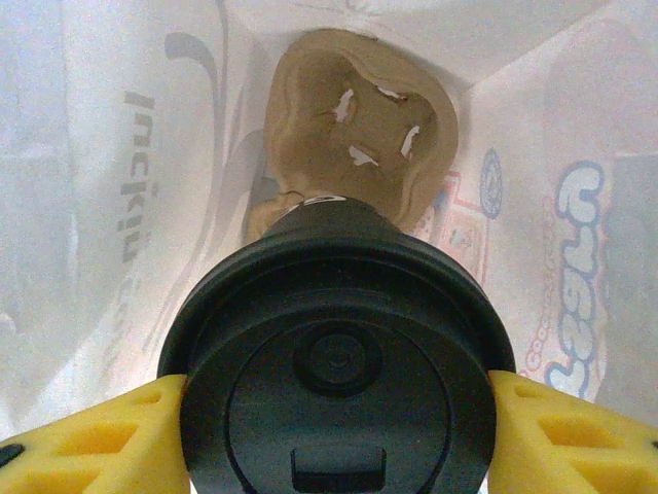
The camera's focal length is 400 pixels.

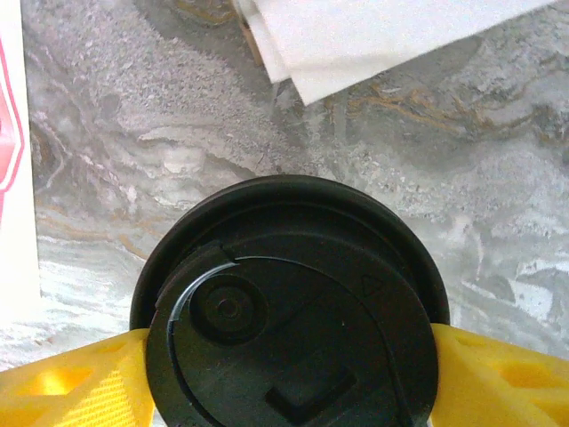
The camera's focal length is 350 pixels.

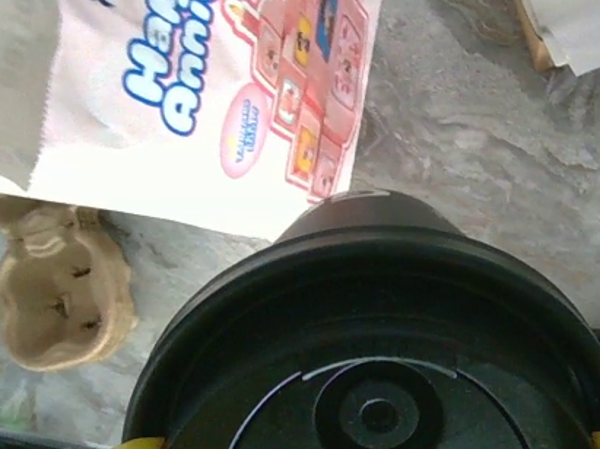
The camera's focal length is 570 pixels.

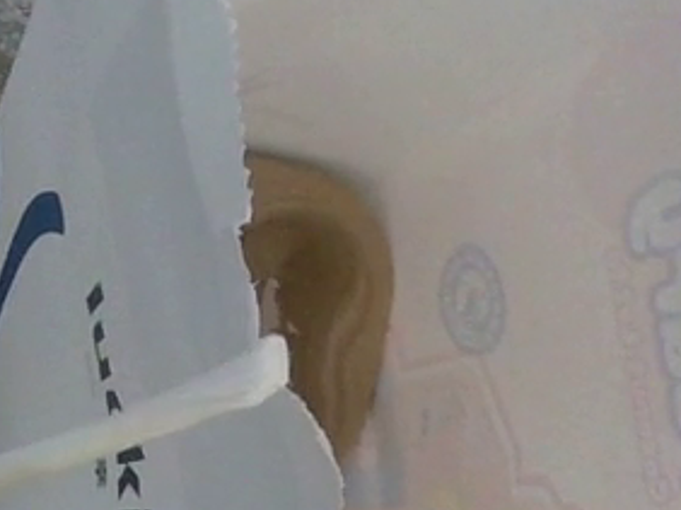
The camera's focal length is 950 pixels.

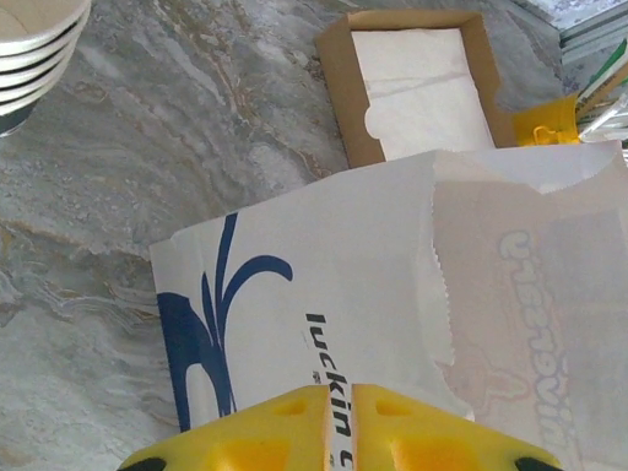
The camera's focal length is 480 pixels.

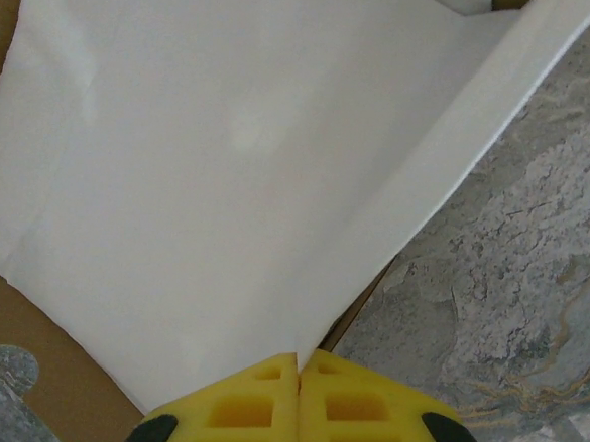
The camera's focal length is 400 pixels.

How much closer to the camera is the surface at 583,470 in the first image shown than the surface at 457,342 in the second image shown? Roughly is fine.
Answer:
2 cm
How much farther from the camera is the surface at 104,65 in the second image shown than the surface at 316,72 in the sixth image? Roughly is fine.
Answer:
5 cm
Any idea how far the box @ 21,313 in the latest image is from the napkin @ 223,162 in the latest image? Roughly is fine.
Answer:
13 cm
